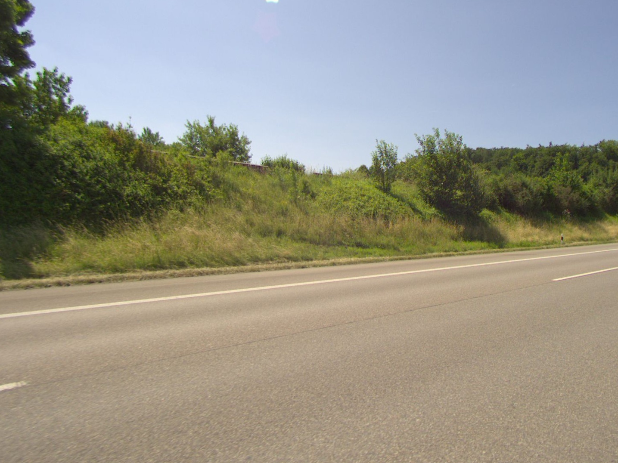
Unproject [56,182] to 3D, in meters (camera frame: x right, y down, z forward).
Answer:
(-9.08, -1.71, 15.83)

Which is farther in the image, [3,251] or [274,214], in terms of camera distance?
[274,214]

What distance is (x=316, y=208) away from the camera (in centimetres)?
2350

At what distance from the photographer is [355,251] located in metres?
21.1

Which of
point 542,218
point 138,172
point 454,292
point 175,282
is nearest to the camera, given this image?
point 454,292

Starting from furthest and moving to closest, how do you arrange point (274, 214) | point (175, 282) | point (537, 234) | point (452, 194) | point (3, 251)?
point (537, 234) > point (452, 194) > point (274, 214) > point (3, 251) > point (175, 282)

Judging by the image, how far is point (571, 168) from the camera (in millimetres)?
48878

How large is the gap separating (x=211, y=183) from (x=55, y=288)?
11286mm

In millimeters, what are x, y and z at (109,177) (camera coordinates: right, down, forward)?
(-7701, -2000, 16900)

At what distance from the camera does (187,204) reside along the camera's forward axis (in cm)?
1880

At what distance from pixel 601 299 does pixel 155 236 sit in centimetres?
1421

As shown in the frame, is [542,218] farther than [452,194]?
Yes

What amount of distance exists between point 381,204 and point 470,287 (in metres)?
16.7

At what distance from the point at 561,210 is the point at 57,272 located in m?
47.4

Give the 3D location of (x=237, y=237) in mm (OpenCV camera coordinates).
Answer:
(-2915, 238, 17860)

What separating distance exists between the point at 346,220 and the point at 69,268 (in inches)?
544

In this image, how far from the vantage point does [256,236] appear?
62.0ft

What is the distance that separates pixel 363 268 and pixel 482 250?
11.5 metres

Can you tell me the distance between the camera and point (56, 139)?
1689 centimetres

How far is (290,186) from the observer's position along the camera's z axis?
25.5m

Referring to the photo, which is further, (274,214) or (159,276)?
(274,214)

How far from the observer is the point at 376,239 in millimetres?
23237

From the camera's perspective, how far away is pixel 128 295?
9198 mm
